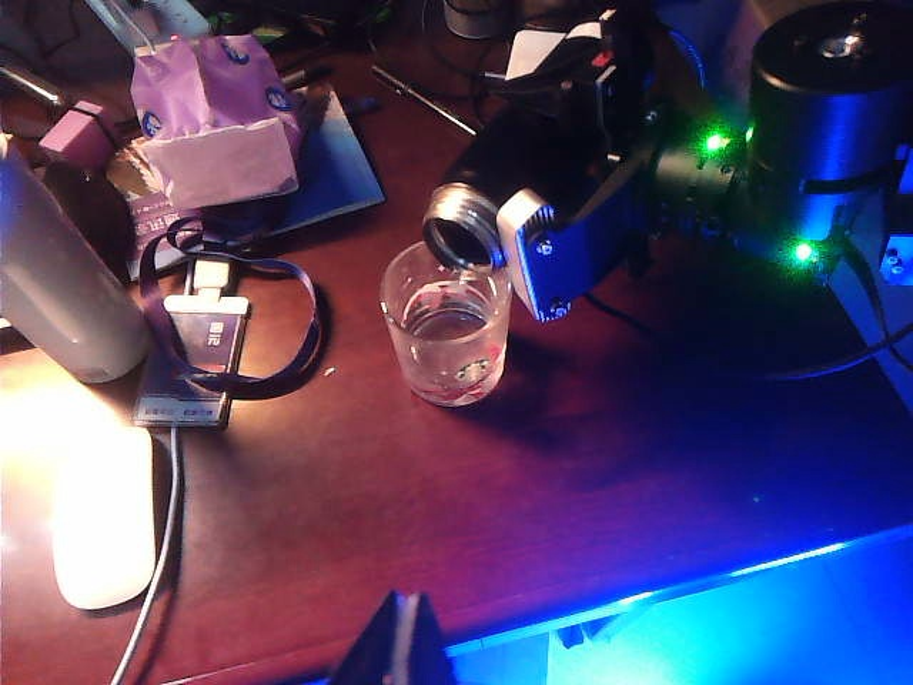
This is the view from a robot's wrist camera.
1. Along the viewing direction, how far away is the white mouse?
Options: 157.9 centimetres | 40.5 centimetres | 79.9 centimetres
40.5 centimetres
2. What's the distance from the claw tips to the cup at x=448, y=314?
Options: 14.1 centimetres | 22.3 centimetres | 55.4 centimetres | 35.1 centimetres
35.1 centimetres
3. Does the end effector have to travel left to line up with the white mouse?
Options: Yes | No
Yes
